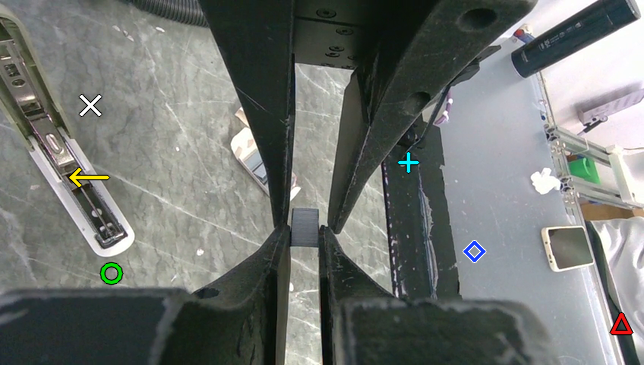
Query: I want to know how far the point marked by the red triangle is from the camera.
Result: roughly 30.2 inches
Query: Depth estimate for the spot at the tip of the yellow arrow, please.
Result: roughly 9.2 inches
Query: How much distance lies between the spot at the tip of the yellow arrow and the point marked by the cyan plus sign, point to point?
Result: roughly 15.1 inches
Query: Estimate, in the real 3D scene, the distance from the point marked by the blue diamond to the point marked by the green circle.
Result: roughly 18.0 inches
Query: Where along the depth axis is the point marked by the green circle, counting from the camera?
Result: roughly 10.0 inches
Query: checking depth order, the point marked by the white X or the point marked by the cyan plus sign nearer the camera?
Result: the point marked by the white X
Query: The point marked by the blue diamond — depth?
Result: roughly 19.2 inches
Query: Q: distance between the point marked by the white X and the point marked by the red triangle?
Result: roughly 43.5 inches
